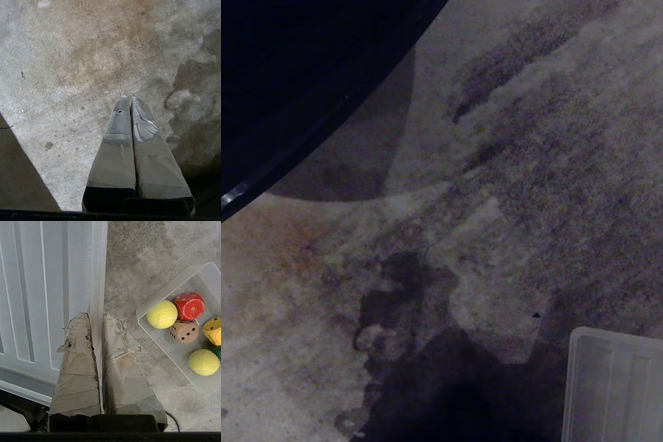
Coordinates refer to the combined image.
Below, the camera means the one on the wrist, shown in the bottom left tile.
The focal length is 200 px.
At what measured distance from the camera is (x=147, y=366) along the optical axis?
555 millimetres

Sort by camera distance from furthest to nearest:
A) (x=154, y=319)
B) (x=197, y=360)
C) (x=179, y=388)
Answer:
(x=179, y=388) → (x=197, y=360) → (x=154, y=319)

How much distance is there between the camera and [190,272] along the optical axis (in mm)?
423

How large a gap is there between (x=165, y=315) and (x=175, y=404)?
0.320 metres

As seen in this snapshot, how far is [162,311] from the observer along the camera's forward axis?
43.5cm

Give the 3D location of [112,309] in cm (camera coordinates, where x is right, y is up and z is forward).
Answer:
(0.4, 5.3, 48.2)

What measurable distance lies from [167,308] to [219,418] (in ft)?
1.442

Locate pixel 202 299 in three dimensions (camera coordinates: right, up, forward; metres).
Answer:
(0.192, 0.068, 0.452)

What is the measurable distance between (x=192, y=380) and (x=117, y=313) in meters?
0.247

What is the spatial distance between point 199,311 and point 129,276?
6.65 inches

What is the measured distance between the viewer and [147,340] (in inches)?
20.72

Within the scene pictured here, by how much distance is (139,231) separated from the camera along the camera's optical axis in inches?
16.76

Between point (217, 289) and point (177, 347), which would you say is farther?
point (177, 347)

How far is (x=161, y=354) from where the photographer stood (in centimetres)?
54.7

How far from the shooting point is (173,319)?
446mm

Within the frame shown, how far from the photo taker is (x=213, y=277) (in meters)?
0.432

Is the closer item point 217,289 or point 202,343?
point 217,289

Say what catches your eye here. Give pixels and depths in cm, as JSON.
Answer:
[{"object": "floor", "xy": [157, 251], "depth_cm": 44.6}, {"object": "yellow die", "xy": [219, 331], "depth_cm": 47.9}, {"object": "tan die", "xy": [184, 331], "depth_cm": 47.0}, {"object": "red die", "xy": [189, 306], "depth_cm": 44.8}]
